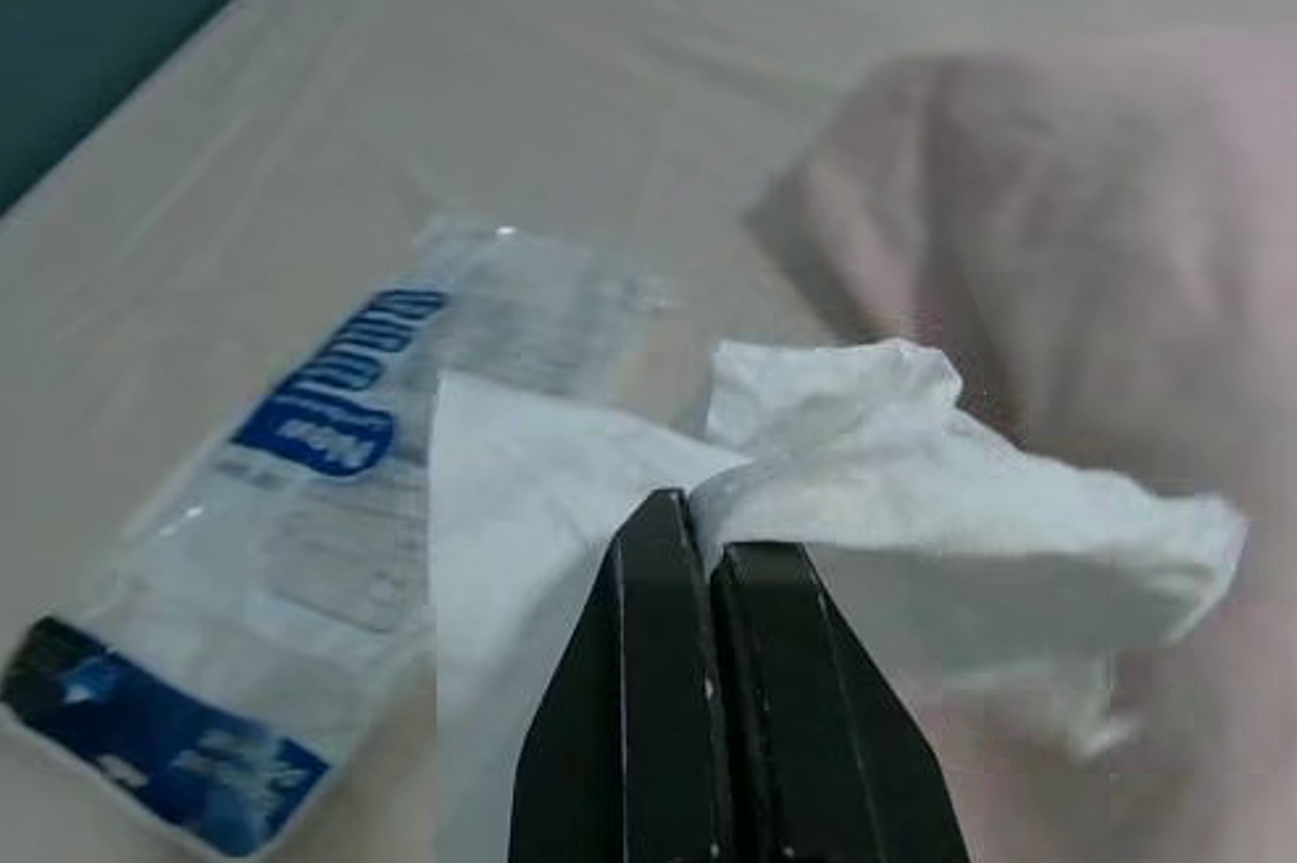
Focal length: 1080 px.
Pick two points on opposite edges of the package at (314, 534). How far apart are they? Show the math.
True size ≈ 33.1 cm
Endpoints: (116, 789), (545, 240)
Size in pixels = √((545 - 116)² + (789 - 240)²) = 697 px
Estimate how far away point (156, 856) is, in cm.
38.8
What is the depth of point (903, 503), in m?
0.10
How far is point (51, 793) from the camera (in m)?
0.41
